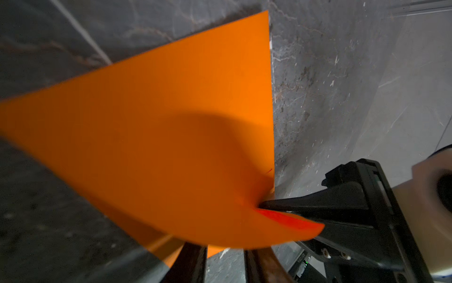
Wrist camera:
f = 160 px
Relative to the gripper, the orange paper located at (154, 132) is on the left.
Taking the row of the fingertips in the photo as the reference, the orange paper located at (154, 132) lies above it.
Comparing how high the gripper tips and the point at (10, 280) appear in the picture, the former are higher.
